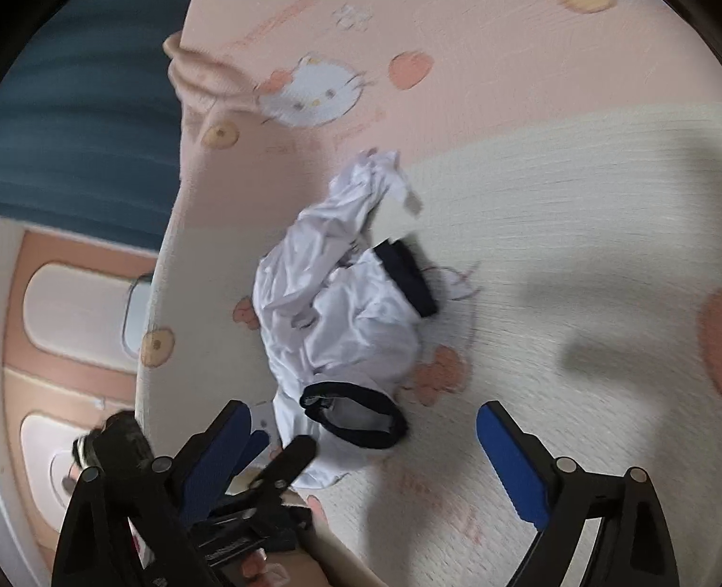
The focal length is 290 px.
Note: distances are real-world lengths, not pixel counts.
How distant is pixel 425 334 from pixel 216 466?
0.738 ft

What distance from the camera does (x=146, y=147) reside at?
20.00 inches

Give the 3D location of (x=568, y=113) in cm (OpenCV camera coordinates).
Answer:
(18.8, -17.1, 17.7)

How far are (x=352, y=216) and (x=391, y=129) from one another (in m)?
0.162

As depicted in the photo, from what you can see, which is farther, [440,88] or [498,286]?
[440,88]

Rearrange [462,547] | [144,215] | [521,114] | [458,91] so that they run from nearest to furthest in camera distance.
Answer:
[462,547] → [521,114] → [458,91] → [144,215]

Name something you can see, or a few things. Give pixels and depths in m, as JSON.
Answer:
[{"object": "garment", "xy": [329, 313], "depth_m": 0.305}, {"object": "cover", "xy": [557, 204], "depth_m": 0.185}]

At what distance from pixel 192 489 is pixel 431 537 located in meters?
0.244

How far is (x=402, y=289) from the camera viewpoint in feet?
0.849

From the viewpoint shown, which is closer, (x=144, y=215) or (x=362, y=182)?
(x=362, y=182)

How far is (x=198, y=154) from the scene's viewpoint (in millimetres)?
374

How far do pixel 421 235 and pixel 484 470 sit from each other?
0.780ft

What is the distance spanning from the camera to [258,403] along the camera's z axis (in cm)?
40.9

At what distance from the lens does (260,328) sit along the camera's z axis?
42.4 centimetres

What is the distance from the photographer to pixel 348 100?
1.364 ft

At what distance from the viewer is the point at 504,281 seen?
0.702 feet

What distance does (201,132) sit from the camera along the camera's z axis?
0.382 m

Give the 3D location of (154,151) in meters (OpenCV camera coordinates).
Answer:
(-0.512, -0.364, 0.524)
